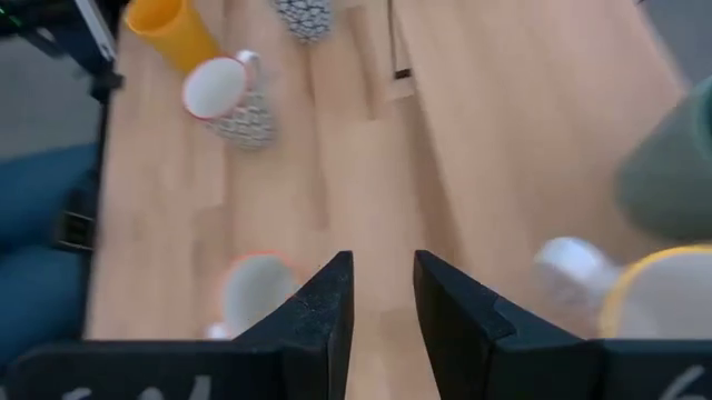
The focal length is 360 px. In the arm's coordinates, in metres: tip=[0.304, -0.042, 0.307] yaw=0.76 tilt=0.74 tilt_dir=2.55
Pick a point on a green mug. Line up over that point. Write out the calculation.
Green mug: pixel (663, 190)
Where the gripper would land: (416, 316)
Gap right in the image ~ 0.157 m
Gap up in the image ~ 0.062 m
Image right, in the arm's axes = (cos(yaw), sin(yaw)) = (cos(0.76), sin(0.76)) = (0.725, 0.689)
Image up, in the arm's axes = (-sin(yaw), cos(yaw)) = (-0.689, 0.725)
Move = gap right * image right + gap up * image up = 0.157 * (0.725, 0.689) + 0.062 * (-0.689, 0.725) = (0.071, 0.153) m
Target = tip + move = (0.304, -0.042) + (0.071, 0.153) = (0.375, 0.111) m
Distance to move = sqrt(0.071**2 + 0.153**2) = 0.169 m
Lined up to begin with (within 0.02 m)? 0.169 >= 0.02, so no
